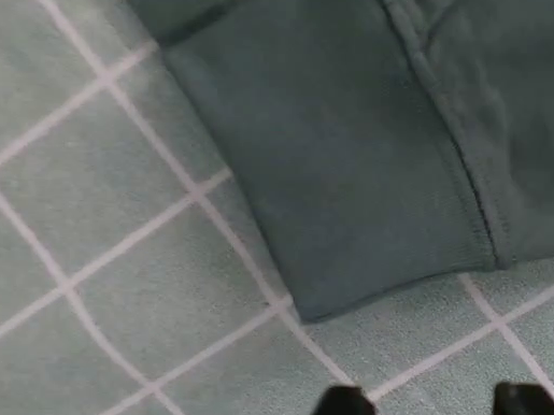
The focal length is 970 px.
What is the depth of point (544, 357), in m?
0.272
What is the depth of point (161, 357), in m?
0.280
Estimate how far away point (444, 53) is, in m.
0.241
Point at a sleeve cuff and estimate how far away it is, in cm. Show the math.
Pixel: (343, 167)
Edges: (243, 191), (425, 94)
Apparent size = √((425 − 243)² + (191 − 94)²) = 206 px
Actual size ≈ 5.3 cm
Depth = focal length × actual size ÷ apparent size = 970 × 5.3 ÷ 206 = 25.0 cm
